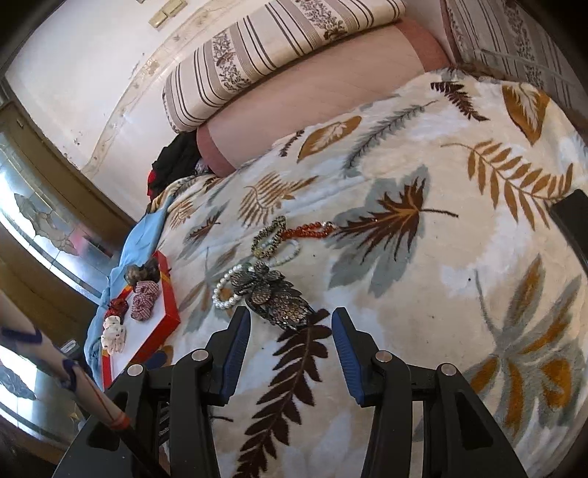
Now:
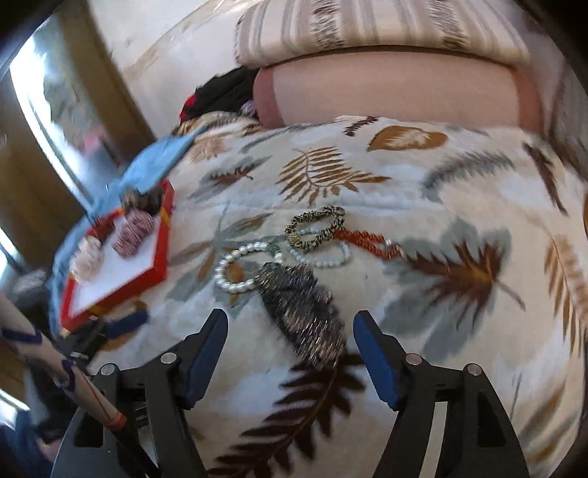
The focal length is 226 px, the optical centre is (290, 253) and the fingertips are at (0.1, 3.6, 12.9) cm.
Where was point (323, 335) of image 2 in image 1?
[292, 307]
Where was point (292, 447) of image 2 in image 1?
[294, 400]
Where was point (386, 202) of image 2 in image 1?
[317, 196]
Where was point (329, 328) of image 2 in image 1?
[294, 301]
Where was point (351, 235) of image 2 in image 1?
[295, 231]
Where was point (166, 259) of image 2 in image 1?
[176, 308]
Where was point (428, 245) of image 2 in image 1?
[356, 211]
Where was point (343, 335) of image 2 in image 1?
[305, 301]
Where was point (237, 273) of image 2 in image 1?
[228, 294]
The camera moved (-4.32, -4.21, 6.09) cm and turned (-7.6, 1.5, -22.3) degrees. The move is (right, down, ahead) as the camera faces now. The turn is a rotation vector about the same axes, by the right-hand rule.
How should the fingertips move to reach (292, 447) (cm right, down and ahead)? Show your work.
Same point in image 1: (294, 400)
Lens distortion: too large to triangulate
Estimated depth ≈ 11.2 cm
Right of the camera ≈ 0.1 cm
Down from the camera ≈ 13.2 cm
From the fingertips = (right, down, depth) − fingertips = (0.1, 13.2, 11.2) − (0.1, 3.6, 12.9) = (0.0, 9.6, -1.7) cm
Would the fingertips close on that exact spot? no
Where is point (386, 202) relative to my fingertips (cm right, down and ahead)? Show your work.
Same point in image 1: (317, 196)
Lens distortion: too large to triangulate
Estimated depth ≈ 23.5 cm
Right of the camera ≈ 10.9 cm
Down from the camera ≈ -5.8 cm
From the fingertips = (right, down, depth) − fingertips = (10.9, -5.8, 23.5) − (0.1, 3.6, 12.9) = (10.8, -9.4, 10.6) cm
Would the fingertips close on that exact spot? no
